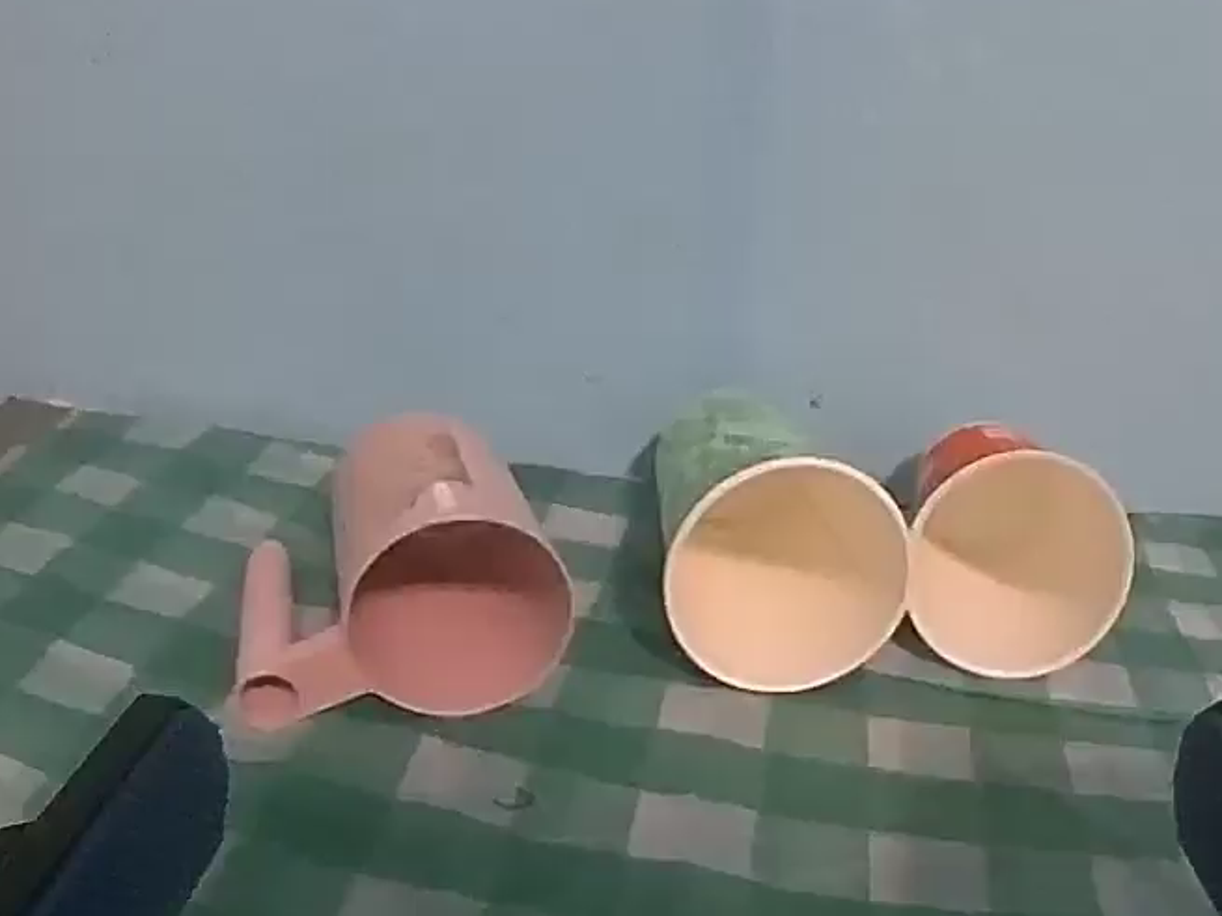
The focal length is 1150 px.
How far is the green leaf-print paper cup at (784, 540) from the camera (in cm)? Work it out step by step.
Real size ≈ 8.5 cm
Edge pixels: (665, 548), (907, 533)
Size in the image = √((907 - 665)² + (548 - 533)²) = 242 px
Depth = focal length · real size / size in the image = 1150 · 8.5 / 242 = 40.4 cm
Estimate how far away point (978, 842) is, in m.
0.322
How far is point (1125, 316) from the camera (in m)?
0.514
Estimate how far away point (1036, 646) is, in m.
0.421
